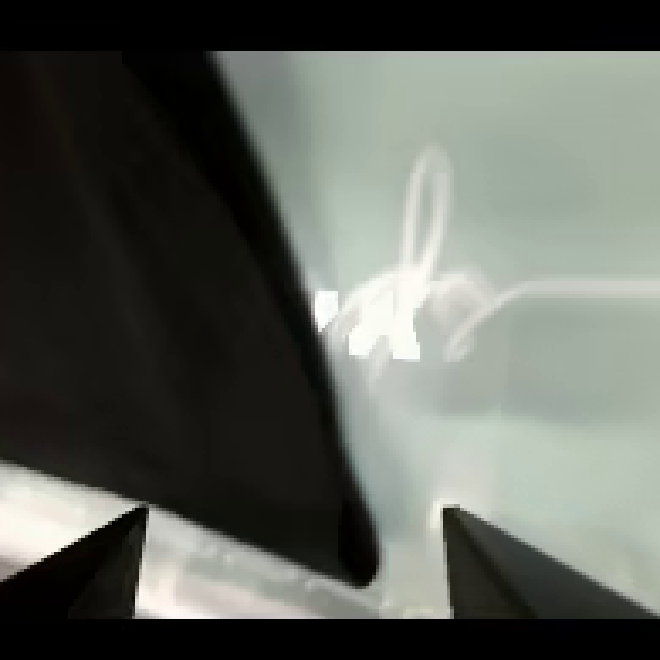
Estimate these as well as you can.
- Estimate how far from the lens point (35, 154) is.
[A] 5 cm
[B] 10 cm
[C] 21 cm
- [C] 21 cm
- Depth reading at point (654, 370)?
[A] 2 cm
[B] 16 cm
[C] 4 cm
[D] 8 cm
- [B] 16 cm
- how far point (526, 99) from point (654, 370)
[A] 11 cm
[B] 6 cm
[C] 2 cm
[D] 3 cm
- [B] 6 cm
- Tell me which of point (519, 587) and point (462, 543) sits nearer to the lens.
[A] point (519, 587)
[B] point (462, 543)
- [A] point (519, 587)
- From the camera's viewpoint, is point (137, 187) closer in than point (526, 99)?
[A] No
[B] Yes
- [A] No
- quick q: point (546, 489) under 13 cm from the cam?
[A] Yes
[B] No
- [B] No
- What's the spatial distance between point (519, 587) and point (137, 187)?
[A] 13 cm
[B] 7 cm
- [A] 13 cm
